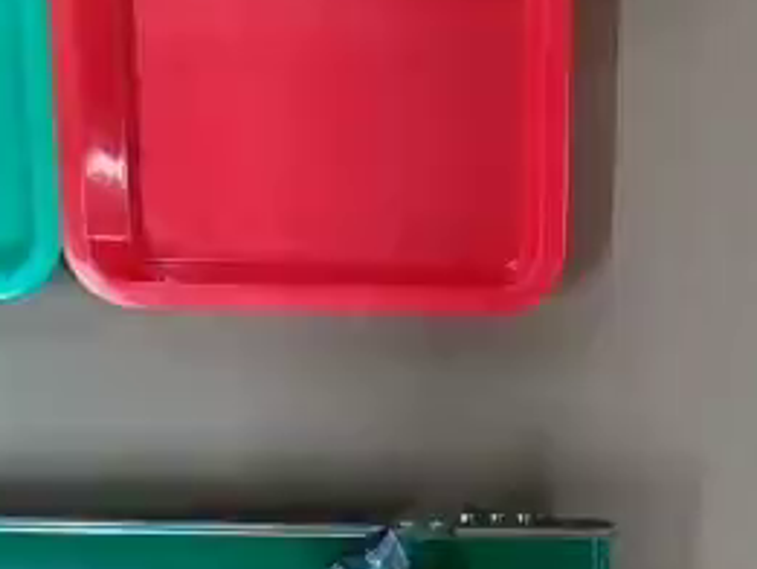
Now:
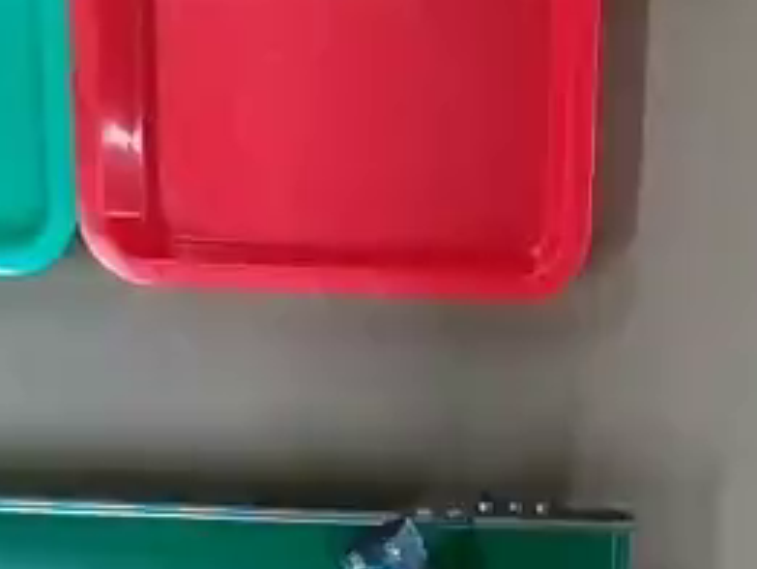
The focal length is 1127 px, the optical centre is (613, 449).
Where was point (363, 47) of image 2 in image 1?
[342, 71]
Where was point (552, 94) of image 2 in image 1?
[527, 112]
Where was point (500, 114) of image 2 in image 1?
[476, 133]
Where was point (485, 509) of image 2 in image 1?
[467, 520]
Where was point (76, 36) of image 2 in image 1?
[61, 65]
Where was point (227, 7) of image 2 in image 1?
[208, 34]
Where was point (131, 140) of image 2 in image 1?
[116, 167]
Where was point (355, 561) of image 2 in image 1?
out of view
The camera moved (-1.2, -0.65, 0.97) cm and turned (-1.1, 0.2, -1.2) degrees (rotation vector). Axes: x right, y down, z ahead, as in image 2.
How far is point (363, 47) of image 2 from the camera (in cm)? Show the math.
Same point in image 1: (342, 71)
Lens distortion: small
Without the rotation = (342, 71) rotated by (1.1, -0.2, 1.2) degrees = (344, 41)
Disparity in x = 344 − 363 = -19 px
Pixels from centre = 344 − 613 = -269 px
Depth = (focal length × move right − pixels from centre × move ahead) / disparity = (1127 × (-1.2) − (-269) × 0.97) / (-19) = (-1352.4 − (-260.93)) / (-19) = -1091.47 / (-19) = 57.4 cm
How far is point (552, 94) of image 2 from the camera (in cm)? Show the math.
Same point in image 1: (527, 112)
Lens distortion: small
Without the rotation = (527, 112) rotated by (1.1, -0.2, 1.2) degrees = (530, 86)
Disparity in x = 530 − 552 = -22 px
Pixels from centre = 530 − 613 = -83 px
Depth = (focal length × move right − pixels from centre × move ahead) / disparity = (1127 × (-1.2) − (-83) × 0.97) / (-22) = (-1352.4 − (-80.51)) / (-22) = -1271.89 / (-22) = 57.8 cm
